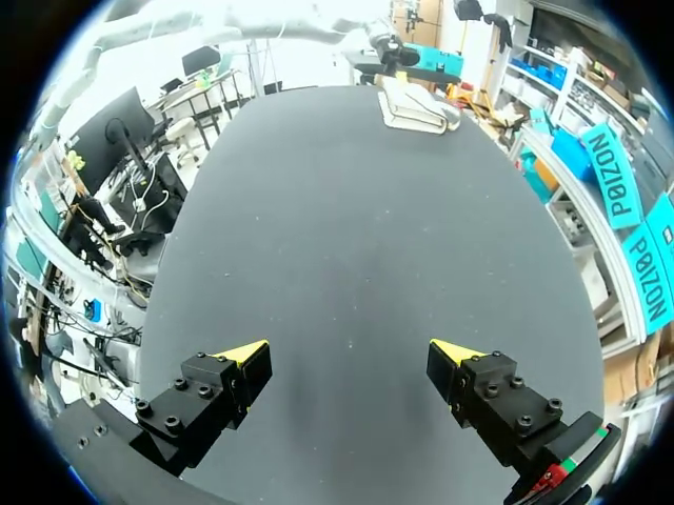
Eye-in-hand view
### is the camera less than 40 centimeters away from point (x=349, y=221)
Yes.

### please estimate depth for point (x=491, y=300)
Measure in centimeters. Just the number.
22.2

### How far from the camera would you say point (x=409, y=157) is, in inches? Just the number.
14.0

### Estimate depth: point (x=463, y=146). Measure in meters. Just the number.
0.395

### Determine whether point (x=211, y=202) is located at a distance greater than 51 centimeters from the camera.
No.

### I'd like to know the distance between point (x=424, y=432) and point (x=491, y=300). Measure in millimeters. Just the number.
165

